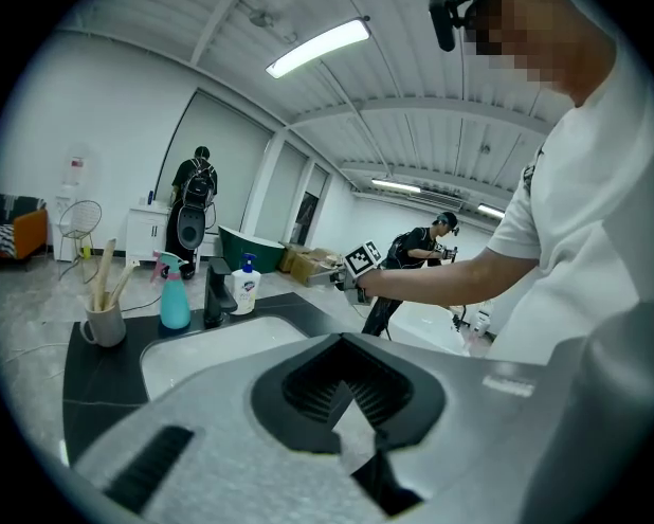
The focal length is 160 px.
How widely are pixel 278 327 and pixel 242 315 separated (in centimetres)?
12.5

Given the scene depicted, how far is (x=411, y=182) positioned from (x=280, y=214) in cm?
328.0

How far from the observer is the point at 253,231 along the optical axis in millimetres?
2967

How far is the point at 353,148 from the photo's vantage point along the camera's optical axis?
294.0 cm

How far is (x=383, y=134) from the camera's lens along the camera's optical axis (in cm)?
216.2

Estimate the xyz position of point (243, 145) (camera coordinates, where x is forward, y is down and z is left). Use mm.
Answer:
(2298, -2065, 1507)

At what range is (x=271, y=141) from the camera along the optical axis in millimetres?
2588

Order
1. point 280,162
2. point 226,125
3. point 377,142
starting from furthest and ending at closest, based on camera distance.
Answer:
point 280,162 > point 377,142 > point 226,125

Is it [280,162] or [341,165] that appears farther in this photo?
[341,165]

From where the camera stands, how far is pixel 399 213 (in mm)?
4242

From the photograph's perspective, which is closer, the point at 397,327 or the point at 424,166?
the point at 397,327

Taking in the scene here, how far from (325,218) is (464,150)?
353.4 centimetres

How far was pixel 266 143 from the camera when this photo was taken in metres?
2.587

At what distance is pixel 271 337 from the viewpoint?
45.1cm

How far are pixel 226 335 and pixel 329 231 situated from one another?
4545 mm

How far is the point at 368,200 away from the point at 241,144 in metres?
3.791

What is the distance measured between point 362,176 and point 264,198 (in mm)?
2755

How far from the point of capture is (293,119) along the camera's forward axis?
2.348 meters

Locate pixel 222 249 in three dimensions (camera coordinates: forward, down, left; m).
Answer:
(2.314, -0.196, 1.668)

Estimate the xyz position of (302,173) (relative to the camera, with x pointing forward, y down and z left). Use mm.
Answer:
(3482, -2112, 607)

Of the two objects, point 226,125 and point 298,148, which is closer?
point 226,125

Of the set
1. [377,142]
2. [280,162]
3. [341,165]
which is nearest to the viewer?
[377,142]

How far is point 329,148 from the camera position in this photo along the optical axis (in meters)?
3.260
